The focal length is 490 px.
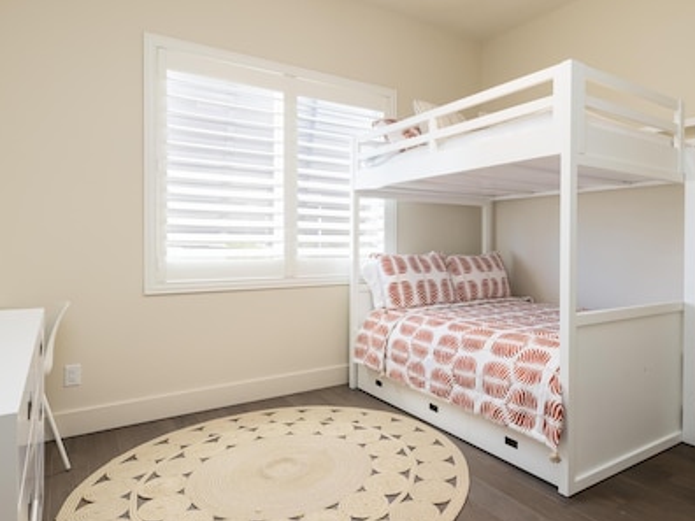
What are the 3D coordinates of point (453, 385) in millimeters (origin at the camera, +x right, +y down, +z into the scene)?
(521, 594, 2353)

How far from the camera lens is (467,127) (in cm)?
226

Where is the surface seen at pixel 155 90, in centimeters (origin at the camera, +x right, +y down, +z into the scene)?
(-103, -94, 283)

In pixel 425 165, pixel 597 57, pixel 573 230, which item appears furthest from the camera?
pixel 597 57

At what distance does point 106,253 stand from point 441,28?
286 centimetres

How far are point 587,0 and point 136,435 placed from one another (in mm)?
3784

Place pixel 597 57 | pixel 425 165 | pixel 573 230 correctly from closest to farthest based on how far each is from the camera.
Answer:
pixel 573 230 → pixel 425 165 → pixel 597 57

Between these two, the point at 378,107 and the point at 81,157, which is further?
the point at 378,107

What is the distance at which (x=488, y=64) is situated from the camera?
3949 mm

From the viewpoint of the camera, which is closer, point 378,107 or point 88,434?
point 88,434

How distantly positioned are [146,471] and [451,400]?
1352 millimetres

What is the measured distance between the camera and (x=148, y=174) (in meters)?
2.83

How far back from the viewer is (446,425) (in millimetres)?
2534

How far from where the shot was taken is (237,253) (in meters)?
3.09

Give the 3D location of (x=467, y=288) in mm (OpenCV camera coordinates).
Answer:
(850, 191, 3365)

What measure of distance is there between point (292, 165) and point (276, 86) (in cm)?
50

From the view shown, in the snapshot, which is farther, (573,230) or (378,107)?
(378,107)

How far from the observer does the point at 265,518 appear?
6.05 feet

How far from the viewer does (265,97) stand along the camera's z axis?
3124 millimetres

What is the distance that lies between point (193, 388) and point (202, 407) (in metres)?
0.12

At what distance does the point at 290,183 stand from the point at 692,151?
2.30m

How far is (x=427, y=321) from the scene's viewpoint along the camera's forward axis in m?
2.72

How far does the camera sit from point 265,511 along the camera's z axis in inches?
74.3
